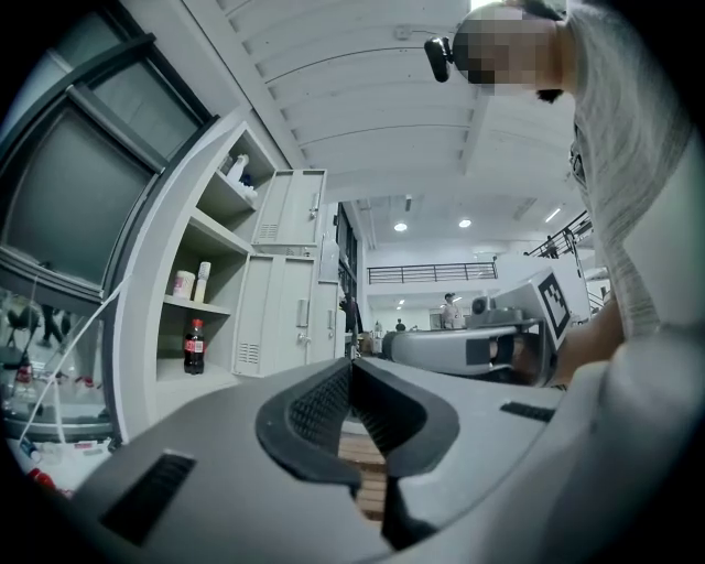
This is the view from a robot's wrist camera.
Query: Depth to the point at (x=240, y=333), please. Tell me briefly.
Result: Roughly 0.48 m from the viewpoint.
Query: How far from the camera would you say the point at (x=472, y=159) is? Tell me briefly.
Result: Approximately 1.23 m.
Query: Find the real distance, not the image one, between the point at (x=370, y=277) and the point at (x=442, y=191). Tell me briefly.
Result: I'd say 2.43 m.
